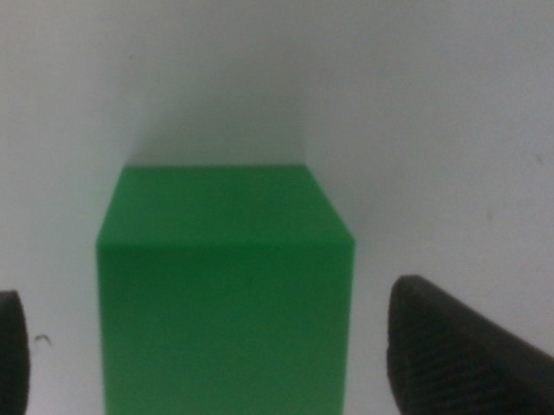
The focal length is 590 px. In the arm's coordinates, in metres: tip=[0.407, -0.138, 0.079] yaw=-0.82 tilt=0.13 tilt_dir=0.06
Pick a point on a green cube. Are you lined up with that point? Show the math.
Green cube: pixel (225, 286)
Where the gripper would land: (212, 333)
Offset right in the picture ~ 0.002 m
Offset up in the picture ~ 0.010 m
Picture right, in the arm's axes = (cos(yaw), sin(yaw)) = (cos(-0.82), sin(-0.82)) = (0.682, -0.731)
Picture up, in the arm's axes = (-sin(yaw), cos(yaw)) = (0.731, 0.682)
Move = offset right * picture right + offset up * picture up = 0.002 * (0.682, -0.731) + 0.010 * (0.731, 0.682) = (0.009, 0.005) m
Goal = tip + move = (0.407, -0.138) + (0.009, 0.005) = (0.416, -0.133) m
Length of the move = sqrt(0.009**2 + 0.005**2) = 0.010 m
Lined up (within 0.02 m)? 0.010 < 0.02, so yes
